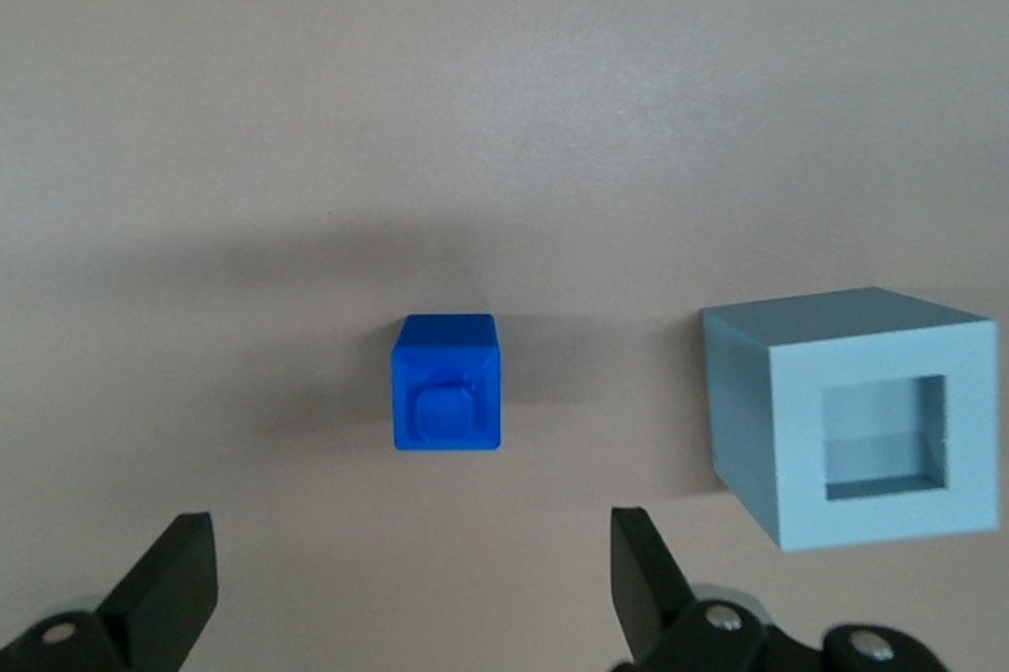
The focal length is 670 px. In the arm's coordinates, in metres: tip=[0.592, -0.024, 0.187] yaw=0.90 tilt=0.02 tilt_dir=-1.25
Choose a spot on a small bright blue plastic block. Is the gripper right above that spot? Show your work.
Small bright blue plastic block: at (447, 353)
Where the gripper would land: (443, 358)
Error right in the picture ≈ 0.002 m
Error up in the picture ≈ 0.001 m
Picture right, in the arm's axes = (cos(yaw), sin(yaw)) = (cos(0.90), sin(0.90)) = (0.622, 0.783)
Picture up, in the arm's axes = (-sin(yaw), cos(yaw)) = (-0.783, 0.622)
Move = error right × picture right + error up × picture up = 0.002 × (0.622, 0.783) + 0.001 × (-0.783, 0.622) = (0.000, 0.002) m
New position = tip + move = (0.592, -0.024) + (0.000, 0.002) = (0.592, -0.022) m
Length of the move = √(0.000² + 0.002²) = 0.002 m
Lined up (within 0.02 m)? 0.002 < 0.02, so yes
